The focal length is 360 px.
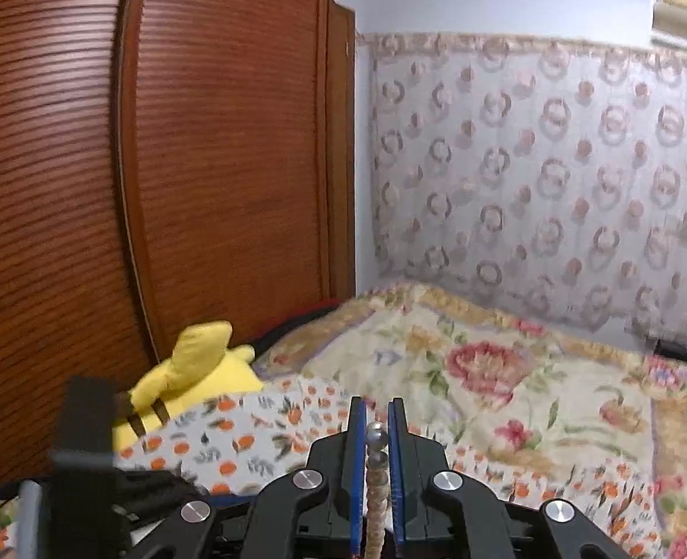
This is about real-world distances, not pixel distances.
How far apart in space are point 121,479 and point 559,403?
99.4 centimetres

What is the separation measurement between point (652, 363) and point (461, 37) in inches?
74.09

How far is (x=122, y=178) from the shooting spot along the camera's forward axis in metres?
0.70

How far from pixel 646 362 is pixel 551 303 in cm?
89.7

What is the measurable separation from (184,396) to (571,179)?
6.186 ft

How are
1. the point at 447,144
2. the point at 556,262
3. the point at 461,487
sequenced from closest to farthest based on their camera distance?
1. the point at 461,487
2. the point at 556,262
3. the point at 447,144

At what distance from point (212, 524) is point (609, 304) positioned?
2087 mm

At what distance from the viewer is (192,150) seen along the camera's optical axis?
2.754 ft

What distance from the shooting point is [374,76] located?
6.638 ft

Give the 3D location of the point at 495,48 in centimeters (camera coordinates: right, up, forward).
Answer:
(77.9, 129.7, 155.1)

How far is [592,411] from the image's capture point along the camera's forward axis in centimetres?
75.8

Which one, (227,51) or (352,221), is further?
(352,221)

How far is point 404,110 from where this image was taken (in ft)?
6.51

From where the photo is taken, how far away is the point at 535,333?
1.15 metres

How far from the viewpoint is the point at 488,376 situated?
962 mm

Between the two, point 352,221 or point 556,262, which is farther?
point 352,221

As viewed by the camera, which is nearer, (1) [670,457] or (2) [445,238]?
(1) [670,457]

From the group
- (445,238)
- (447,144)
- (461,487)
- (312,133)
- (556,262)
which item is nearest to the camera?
(461,487)

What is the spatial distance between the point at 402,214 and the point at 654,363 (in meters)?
1.65

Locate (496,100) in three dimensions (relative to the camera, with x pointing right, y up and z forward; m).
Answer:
(0.791, 0.993, 1.654)

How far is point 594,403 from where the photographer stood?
31.07 inches

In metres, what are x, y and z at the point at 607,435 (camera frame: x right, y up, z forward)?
(0.661, -0.378, 0.661)

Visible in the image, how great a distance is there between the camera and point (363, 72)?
80.94 inches
